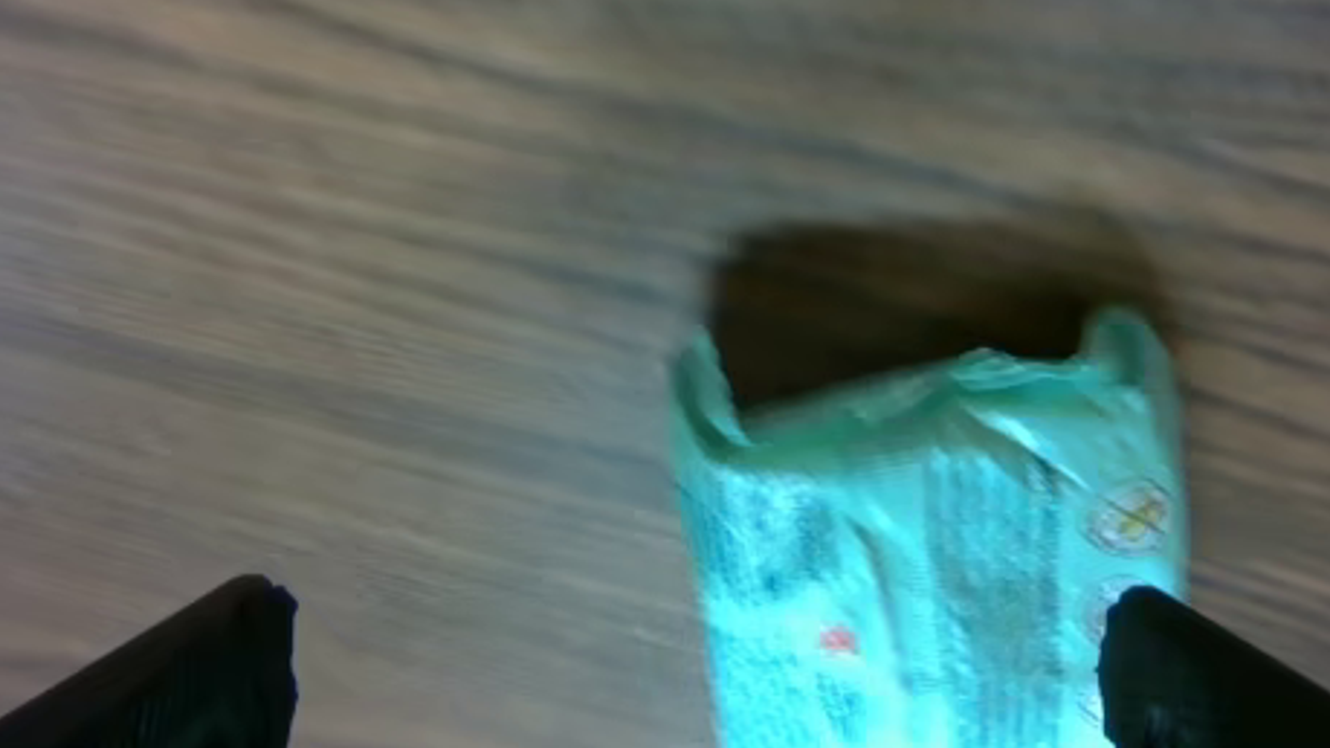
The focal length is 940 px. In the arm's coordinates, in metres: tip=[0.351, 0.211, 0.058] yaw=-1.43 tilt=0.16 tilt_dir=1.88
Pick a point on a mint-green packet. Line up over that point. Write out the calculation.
Mint-green packet: at (931, 511)
Where the gripper would land: (784, 331)
Error right in the image: about 0.023 m
Error up in the image: about -0.012 m
Image right, in the arm's axes = (cos(yaw), sin(yaw)) = (cos(-1.43), sin(-1.43)) = (0.140, -0.990)
Image up, in the arm's axes = (-sin(yaw), cos(yaw)) = (0.990, 0.140)
Move = error right * image right + error up * image up = 0.023 * (0.140, -0.990) + (-0.012) * (0.990, 0.140) = (-0.009, -0.024) m
Target = tip + move = (0.351, 0.211) + (-0.009, -0.024) = (0.342, 0.187) m
Length of the move = sqrt((-0.009)^2 + (-0.024)^2) = 0.026 m
Already lined up (within 0.02 m)? 0.026 >= 0.02, so no
